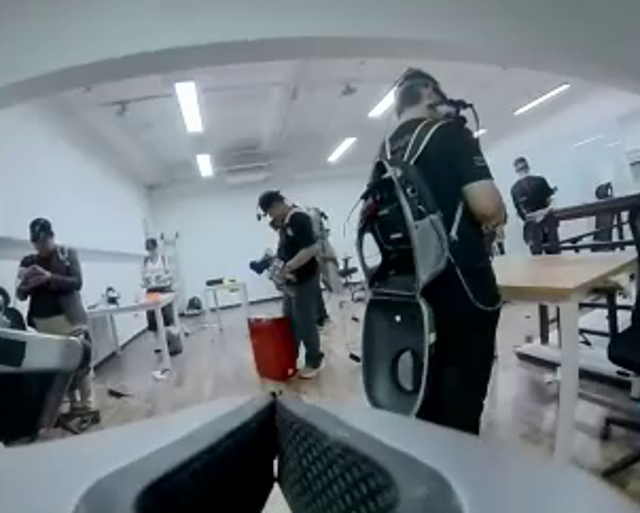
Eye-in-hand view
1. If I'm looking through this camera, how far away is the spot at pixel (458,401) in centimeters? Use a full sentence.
Seen from the camera, the spot at pixel (458,401) lies at a depth of 111cm.
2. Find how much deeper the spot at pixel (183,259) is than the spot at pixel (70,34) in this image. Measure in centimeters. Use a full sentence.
The front-to-back separation from the spot at pixel (70,34) back to the spot at pixel (183,259) is 405cm.
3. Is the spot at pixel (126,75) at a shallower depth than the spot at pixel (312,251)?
yes
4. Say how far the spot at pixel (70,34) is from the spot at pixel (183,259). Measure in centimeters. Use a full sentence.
A straight line from the spot at pixel (70,34) to the spot at pixel (183,259) would be 437cm long.
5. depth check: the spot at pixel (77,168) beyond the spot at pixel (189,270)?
no
